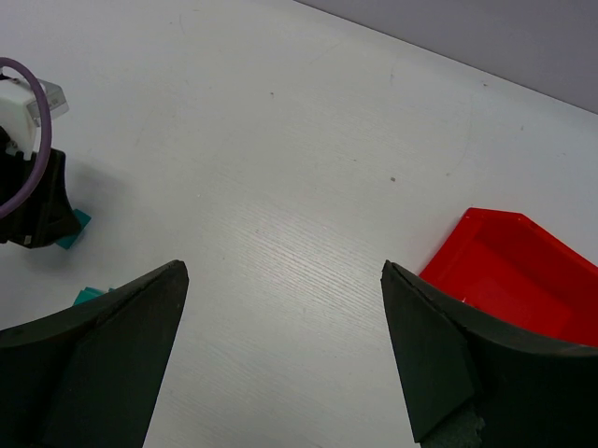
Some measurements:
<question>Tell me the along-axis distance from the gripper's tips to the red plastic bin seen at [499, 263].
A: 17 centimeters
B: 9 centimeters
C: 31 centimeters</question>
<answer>A: 17 centimeters</answer>
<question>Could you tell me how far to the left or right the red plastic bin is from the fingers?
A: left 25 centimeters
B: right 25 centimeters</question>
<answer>B: right 25 centimeters</answer>
